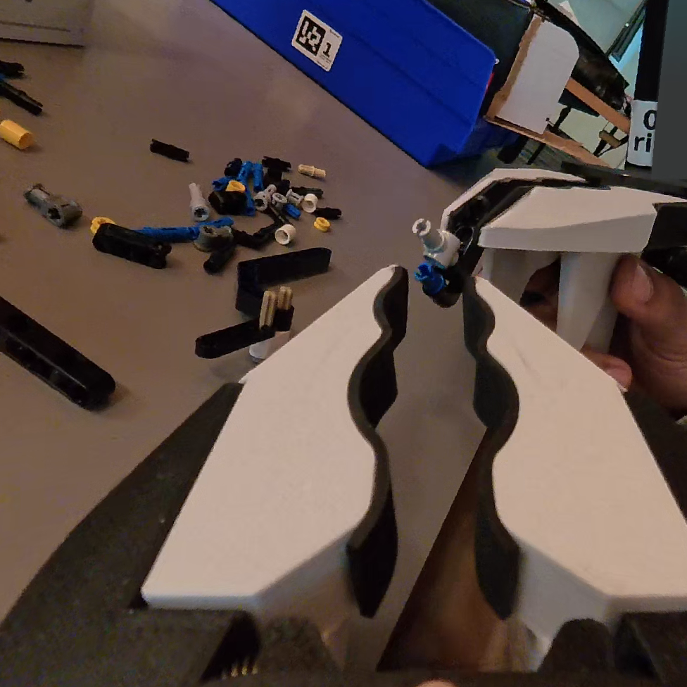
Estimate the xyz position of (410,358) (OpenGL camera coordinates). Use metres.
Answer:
(0.032, -0.006, -0.250)

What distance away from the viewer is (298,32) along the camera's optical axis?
0.472 metres

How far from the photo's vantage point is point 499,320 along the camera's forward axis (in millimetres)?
109

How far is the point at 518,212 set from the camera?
14.7cm

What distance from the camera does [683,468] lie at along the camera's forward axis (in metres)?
0.073

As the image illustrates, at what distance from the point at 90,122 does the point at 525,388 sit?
0.819ft

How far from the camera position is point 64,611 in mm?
70

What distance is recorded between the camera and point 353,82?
18.33 inches

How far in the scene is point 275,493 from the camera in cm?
7.9

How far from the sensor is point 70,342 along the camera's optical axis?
0.178 metres

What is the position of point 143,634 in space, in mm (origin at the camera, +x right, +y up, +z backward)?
(-20, -31, -66)

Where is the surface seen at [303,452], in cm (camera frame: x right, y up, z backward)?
(-0.5, -1.6, -8.5)

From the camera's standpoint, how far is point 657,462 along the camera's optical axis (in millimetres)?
75
